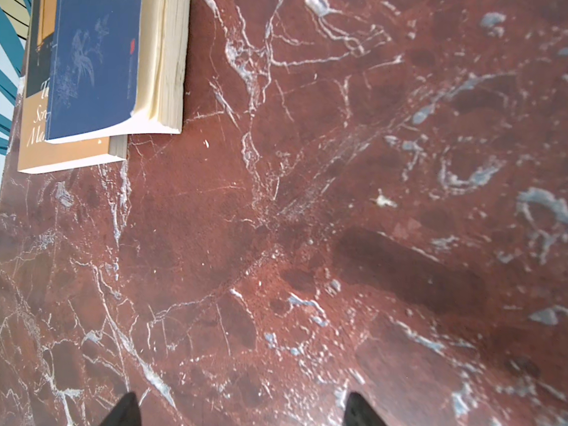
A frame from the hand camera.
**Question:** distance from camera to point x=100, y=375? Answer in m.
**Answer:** Roughly 0.219m from the viewpoint.

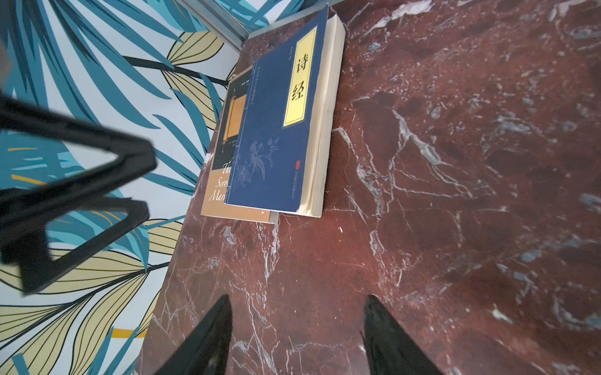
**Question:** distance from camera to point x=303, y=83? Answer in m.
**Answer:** Roughly 0.205m from the viewpoint.

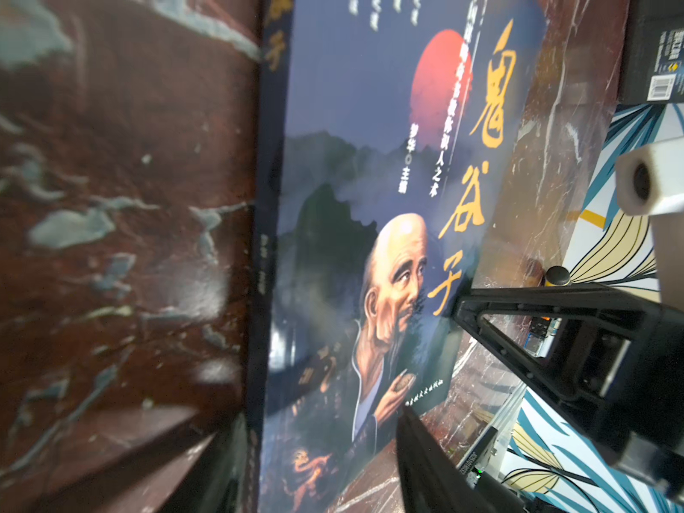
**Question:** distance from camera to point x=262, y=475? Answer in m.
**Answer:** Roughly 0.098m from the viewpoint.

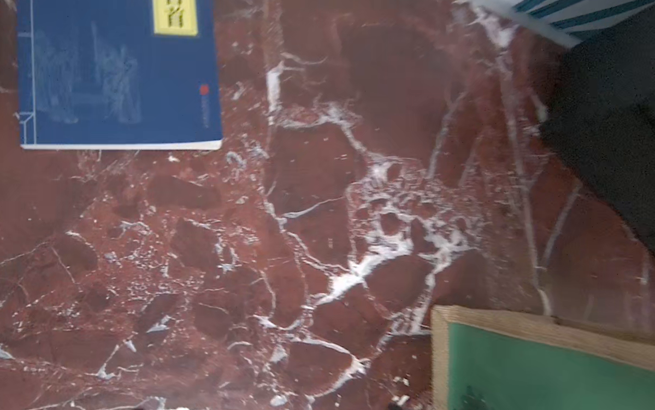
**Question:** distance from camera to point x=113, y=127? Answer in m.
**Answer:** Roughly 0.229m from the viewpoint.

